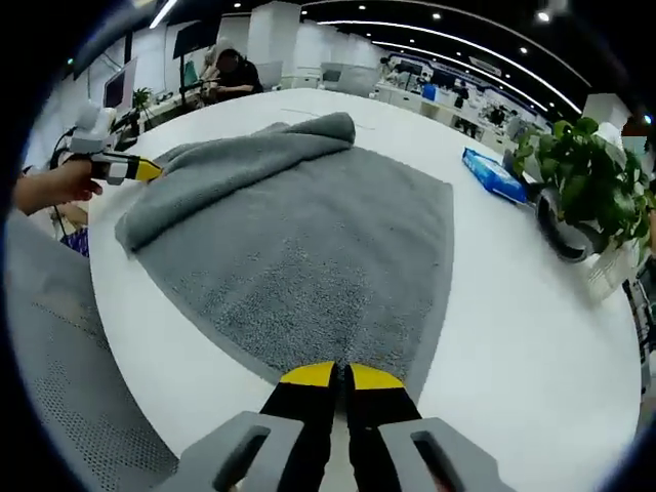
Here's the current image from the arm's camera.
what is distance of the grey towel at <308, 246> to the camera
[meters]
Maybe 0.173 m.
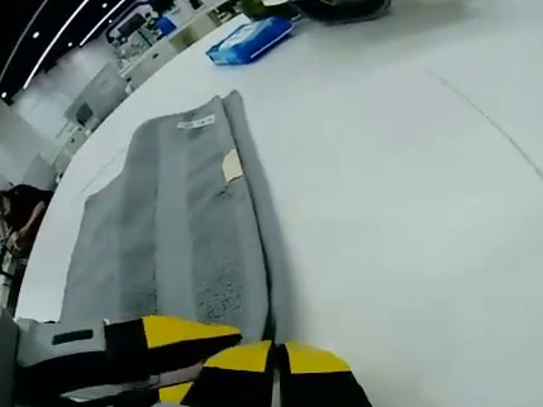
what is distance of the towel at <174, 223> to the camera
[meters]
Maybe 0.236 m.
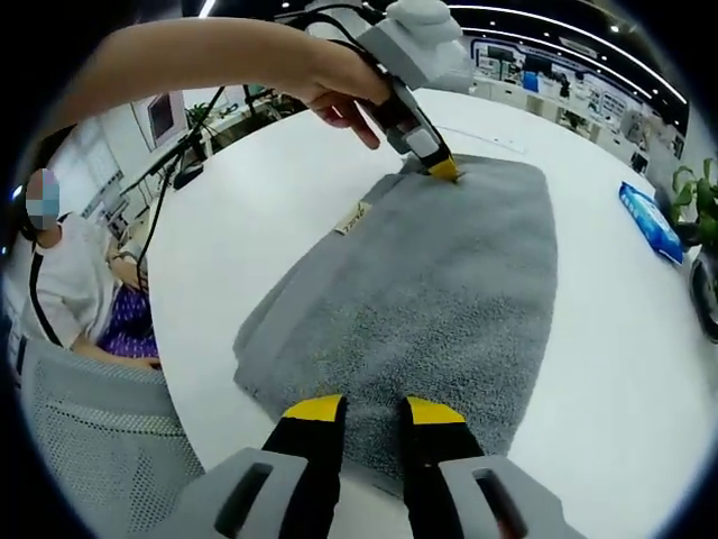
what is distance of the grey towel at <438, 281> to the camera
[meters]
Maybe 0.152 m.
